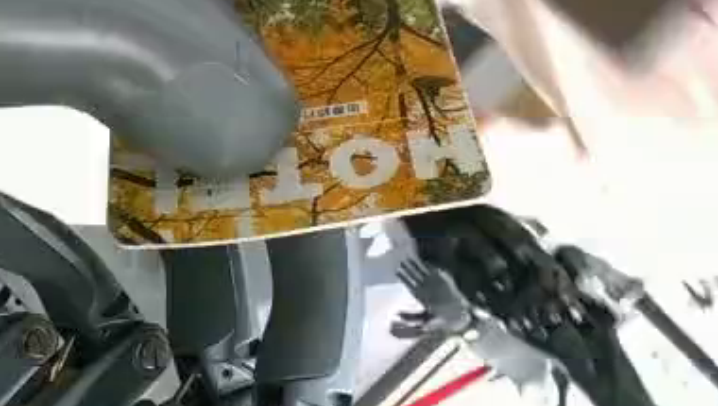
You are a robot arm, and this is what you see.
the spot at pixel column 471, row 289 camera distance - 2.1 m
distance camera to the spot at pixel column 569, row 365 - 2.0 m
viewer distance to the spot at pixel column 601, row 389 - 2.0 m
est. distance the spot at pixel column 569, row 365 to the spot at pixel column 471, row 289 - 0.3 m
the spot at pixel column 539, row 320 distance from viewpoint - 2.1 m
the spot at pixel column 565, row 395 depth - 2.0 m
